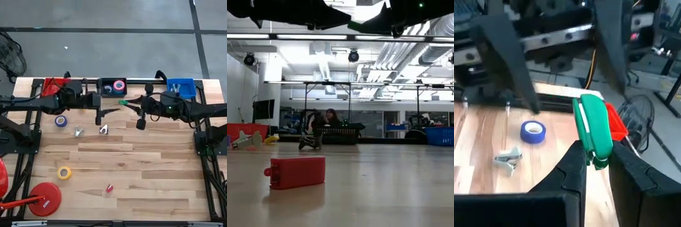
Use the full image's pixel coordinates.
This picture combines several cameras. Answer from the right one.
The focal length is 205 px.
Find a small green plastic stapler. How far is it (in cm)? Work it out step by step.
Location: (594, 129)
Edge pixels: (586, 94), (602, 168)
Size in the image = √((602 − 586)² + (168 − 94)²) = 76 px
Physical size ≈ 4.1 cm
Distance from the camera = focal length × physical size / size in the image = 205 × 4.1 / 76 = 11.1 cm
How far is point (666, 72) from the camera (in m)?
4.629
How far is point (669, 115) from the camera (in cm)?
302.1
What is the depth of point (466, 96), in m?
0.537
